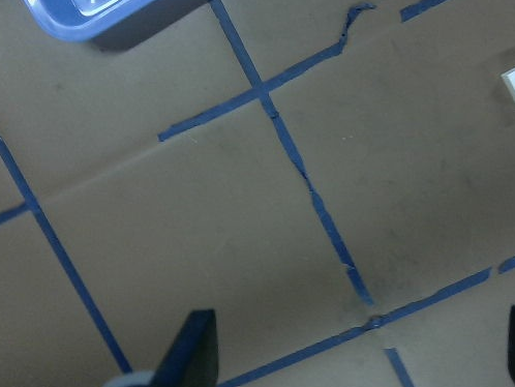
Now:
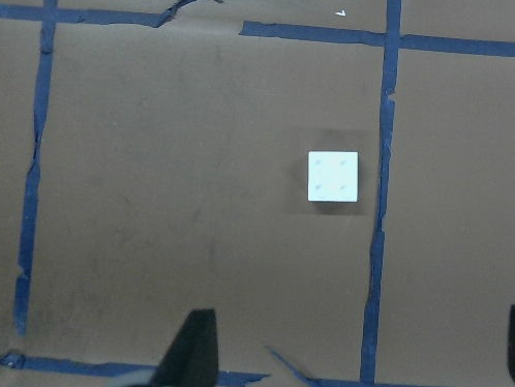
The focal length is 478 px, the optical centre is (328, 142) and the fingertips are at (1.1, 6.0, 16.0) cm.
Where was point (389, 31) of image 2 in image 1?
out of view
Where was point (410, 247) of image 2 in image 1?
out of view
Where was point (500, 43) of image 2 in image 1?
out of view
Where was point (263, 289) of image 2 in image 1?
out of view
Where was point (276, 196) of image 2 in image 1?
[493, 119]
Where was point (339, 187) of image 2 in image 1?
out of view
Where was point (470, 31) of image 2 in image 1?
out of view
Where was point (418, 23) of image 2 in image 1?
out of view
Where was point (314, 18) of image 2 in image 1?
out of view
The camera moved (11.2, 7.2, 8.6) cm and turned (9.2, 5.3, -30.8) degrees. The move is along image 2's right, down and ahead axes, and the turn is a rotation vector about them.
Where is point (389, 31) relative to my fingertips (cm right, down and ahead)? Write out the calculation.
Same point in image 1: out of view, so can't triangulate
Estimated depth: about 33.1 cm
Right of the camera = (x - centre x) * depth / focal length = (389 - 328) * 33.1 / 478 = 4.2 cm
Down from the camera = (y - centre y) * depth / focal length = (31 - 142) * 33.1 / 478 = -7.7 cm
From the fingertips = (right, down, depth) - fingertips = (4.2, -7.7, 33.1) - (1.1, 6.0, 16.0) = (3.1, -13.7, 17.1) cm
Would closing now pinch that exact spot? no
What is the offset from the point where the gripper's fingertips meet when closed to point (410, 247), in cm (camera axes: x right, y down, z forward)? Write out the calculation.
Same point in image 1: out of view, so can't triangulate
Estimated depth: about 32.5 cm
Right of the camera = (x - centre x) * depth / focal length = (410 - 328) * 32.5 / 478 = 5.6 cm
Down from the camera = (y - centre y) * depth / focal length = (247 - 142) * 32.5 / 478 = 7.1 cm
From the fingertips = (right, down, depth) - fingertips = (5.6, 7.1, 32.5) - (1.1, 6.0, 16.0) = (4.5, 1.1, 16.5) cm
Would closing now pinch that exact spot? no
